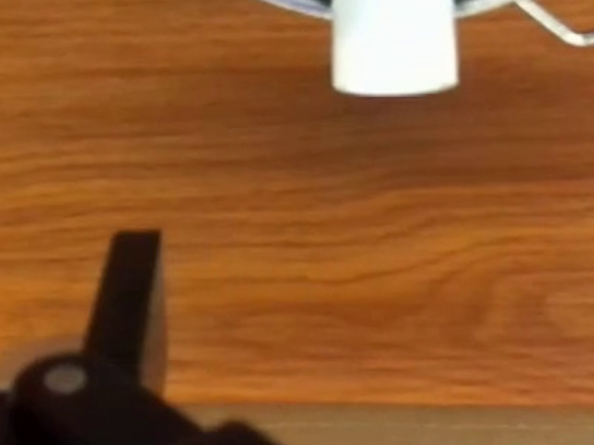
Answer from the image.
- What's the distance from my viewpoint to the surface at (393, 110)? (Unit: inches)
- 10.7 in
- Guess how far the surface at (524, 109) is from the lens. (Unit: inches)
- 10.5 in
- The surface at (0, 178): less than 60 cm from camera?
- yep
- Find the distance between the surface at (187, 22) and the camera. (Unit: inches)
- 10.3 in
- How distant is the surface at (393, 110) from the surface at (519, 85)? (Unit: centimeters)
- 3.2 cm
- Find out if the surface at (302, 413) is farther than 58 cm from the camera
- nope
